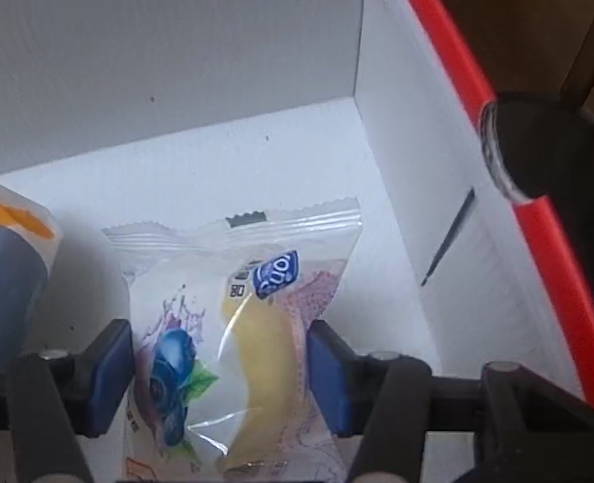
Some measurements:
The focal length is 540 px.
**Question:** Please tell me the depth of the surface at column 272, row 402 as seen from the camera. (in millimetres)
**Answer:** 128 mm.

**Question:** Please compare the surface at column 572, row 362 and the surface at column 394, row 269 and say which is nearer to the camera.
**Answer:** The surface at column 572, row 362.

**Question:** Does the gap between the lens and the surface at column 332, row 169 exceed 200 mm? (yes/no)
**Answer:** Yes.

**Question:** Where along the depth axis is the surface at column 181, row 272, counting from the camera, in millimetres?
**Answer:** 141 mm.

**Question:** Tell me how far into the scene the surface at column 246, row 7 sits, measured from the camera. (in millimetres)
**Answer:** 193 mm.

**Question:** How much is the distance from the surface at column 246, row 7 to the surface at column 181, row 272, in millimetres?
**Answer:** 110 mm.

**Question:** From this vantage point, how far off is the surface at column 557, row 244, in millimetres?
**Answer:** 112 mm.

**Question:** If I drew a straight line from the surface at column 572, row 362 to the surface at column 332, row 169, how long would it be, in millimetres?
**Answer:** 152 mm.

